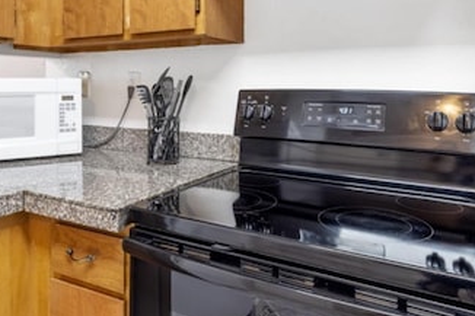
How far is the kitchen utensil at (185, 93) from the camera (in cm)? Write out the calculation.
Endpoints: (192, 74), (176, 115)
Actual size ≈ 16.8 cm
Size in the image = √((192 − 176)² + (115 − 74)²) = 44 px
Focal length ≈ 410 px
Distance from the camera = focal length × actual size / size in the image = 410 × 16.8 / 44 = 156.5 cm
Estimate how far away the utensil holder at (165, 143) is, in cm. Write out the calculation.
Endpoints: (163, 118), (163, 164)
Actual size ≈ 16.9 cm
Size in the image = 164 − 118 = 46 px
Distance from the camera = focal length × actual size / size in the image = 410 × 16.9 / 46 = 150.6 cm
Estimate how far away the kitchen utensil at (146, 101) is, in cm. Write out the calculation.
Endpoints: (140, 84), (151, 118)
Actual size ≈ 13.6 cm
Size in the image = √((151 − 140)² + (118 − 84)²) = 36 px
Distance from the camera = focal length × actual size / size in the image = 410 × 13.6 / 36 = 154.9 cm
